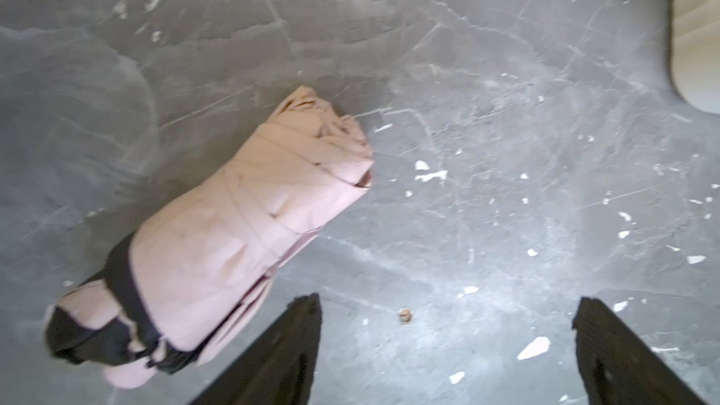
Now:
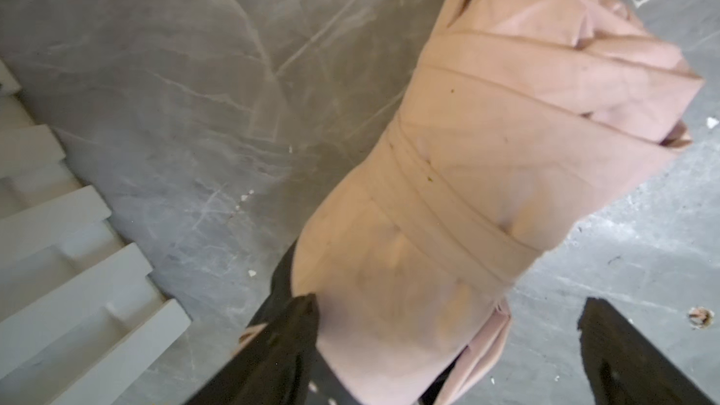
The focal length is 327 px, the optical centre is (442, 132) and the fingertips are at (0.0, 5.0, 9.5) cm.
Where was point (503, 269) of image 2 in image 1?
[266, 237]
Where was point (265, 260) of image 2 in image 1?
[87, 270]
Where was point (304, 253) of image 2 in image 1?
[146, 224]
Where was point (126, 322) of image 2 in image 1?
out of view
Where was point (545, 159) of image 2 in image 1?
[296, 181]
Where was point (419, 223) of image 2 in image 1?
[227, 208]
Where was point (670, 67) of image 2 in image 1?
[356, 151]
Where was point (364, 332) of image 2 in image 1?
[173, 270]
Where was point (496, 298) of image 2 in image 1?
[264, 260]
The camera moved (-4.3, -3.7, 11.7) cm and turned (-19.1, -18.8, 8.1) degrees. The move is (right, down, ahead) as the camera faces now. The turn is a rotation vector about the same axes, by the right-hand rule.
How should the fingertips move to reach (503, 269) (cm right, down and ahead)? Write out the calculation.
Match in image 1: (266, 237)
Lens distortion: small
Without the rotation = (266, 237) rotated by (19.1, 18.8, -8.1) degrees = (400, 132)
Parallax in y = 132 − 269 = -137 px
Pixels from centre = 132 − 132 = 0 px
Depth = (focal length × move down − pixels from centre × move ahead) / parallax = (327 × (-3.7) − 0 × 11.7) / (-137) = (-1209.9 − 0) / (-137) = -1209.9 / (-137) = 8.8 cm
Right of the camera ≈ 1.7 cm
Down from the camera ≈ 3.5 cm
Offset = (right, down, depth) − fingertips = (1.7, 3.5, 8.8) − (0.0, 5.0, 9.5) = (1.7, -1.5, -0.7) cm
Between the fingers? maybe
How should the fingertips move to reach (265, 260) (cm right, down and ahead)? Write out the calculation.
Match in image 1: (87, 270)
Lens distortion: small
Without the rotation = (87, 270) rotated by (19.1, 18.8, -8.1) degrees = (290, 165)
Parallax in y = 165 − 260 = -95 px
Pixels from centre = 165 − 132 = 33 px
Depth = (focal length × move down − pixels from centre × move ahead) / parallax = (327 × (-3.7) − 33 × 11.7) / (-95) = (-1209.9 − 386.1) / (-95) = -1596 / (-95) = 16.8 cm
Right of the camera ≈ -9.1 cm
Down from the camera ≈ 6.2 cm
Offset = (right, down, depth) − fingertips = (-9.1, 6.2, 16.8) − (0.0, 5.0, 9.5) = (-9.1, 1.2, 7.3) cm
Between the fingers? no
